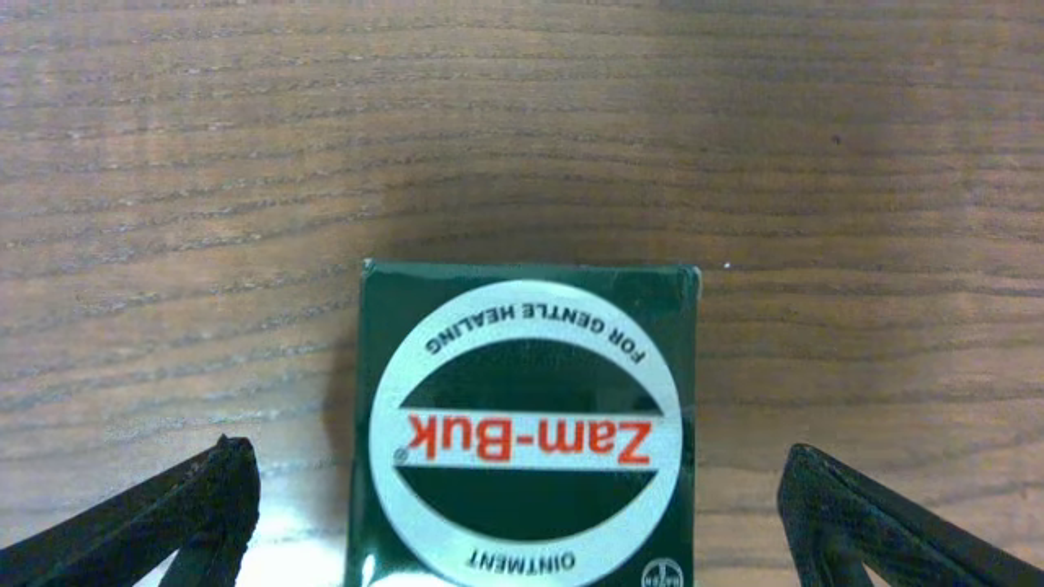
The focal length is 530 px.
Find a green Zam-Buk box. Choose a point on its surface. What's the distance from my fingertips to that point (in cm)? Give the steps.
Where the fingertips would meet: at (516, 485), depth ≈ 9.5 cm
Green Zam-Buk box: at (526, 406), depth ≈ 9.4 cm
Ahead = object depth - fingertip depth = 9.4 - 9.5 = -0.1 cm
Right of the fingertips ≈ 0.2 cm
Down from the fingertips ≈ -1.4 cm
Total distance = √(ahead² + right² + down²) = √((-0.1)² + 0.2² + (-1.4)²) = 1.4 cm
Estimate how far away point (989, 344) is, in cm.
12.5
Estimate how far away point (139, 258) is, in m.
0.118
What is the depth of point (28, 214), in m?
0.118
